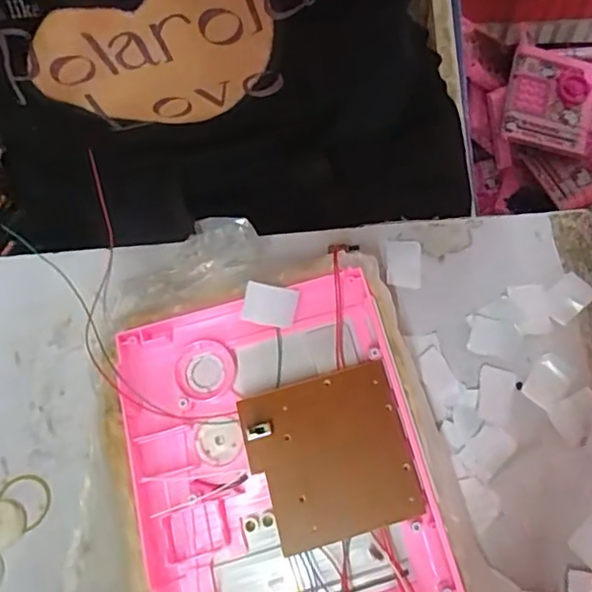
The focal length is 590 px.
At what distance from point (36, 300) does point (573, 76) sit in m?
0.834

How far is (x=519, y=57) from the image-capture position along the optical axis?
880 millimetres

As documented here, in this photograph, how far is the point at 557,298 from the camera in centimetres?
33.7

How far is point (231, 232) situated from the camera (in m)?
0.332

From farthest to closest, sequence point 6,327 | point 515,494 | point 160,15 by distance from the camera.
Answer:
1. point 6,327
2. point 515,494
3. point 160,15

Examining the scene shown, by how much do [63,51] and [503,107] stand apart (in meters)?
0.782

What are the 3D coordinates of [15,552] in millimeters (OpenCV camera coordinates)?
(-145, 131, 327)

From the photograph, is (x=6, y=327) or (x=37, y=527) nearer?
(x=37, y=527)

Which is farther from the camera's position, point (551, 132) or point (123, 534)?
point (551, 132)

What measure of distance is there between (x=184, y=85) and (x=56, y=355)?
182 mm

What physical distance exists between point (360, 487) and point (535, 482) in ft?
0.327

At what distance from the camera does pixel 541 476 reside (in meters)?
0.313

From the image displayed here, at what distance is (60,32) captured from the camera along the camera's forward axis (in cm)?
22.6

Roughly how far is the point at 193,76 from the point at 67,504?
0.763ft

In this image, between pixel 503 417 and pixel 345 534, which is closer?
pixel 345 534

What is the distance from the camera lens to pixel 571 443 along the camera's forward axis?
314mm

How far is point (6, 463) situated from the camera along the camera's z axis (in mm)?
340

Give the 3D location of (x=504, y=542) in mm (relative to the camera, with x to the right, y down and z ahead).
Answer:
(106, 124, 306)

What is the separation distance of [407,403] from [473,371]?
0.060 metres

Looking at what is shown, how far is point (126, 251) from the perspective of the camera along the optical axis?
36.8 cm

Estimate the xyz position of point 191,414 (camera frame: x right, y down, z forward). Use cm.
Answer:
(-5.1, 5.8, 30.3)

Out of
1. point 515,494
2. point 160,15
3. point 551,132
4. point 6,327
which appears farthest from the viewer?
point 551,132

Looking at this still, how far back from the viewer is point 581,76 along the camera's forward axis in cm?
85.4
